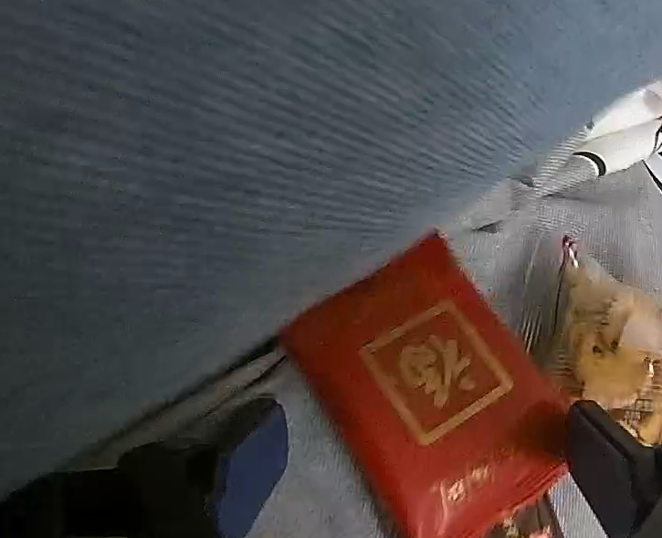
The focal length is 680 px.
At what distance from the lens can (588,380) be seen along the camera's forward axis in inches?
7.23

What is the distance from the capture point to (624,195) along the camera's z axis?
0.812 ft

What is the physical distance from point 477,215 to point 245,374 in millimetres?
86

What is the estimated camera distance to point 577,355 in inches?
7.51

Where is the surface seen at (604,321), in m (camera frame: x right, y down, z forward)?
(0.078, 0.015, 0.185)

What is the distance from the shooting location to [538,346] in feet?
0.677

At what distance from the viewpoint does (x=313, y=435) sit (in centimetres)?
16.8

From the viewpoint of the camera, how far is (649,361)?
0.170m

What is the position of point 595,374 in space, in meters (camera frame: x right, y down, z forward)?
(0.074, 0.031, 0.182)

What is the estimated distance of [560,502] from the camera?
0.186 metres

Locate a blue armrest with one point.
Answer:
[173,4]

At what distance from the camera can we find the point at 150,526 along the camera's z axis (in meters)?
0.080
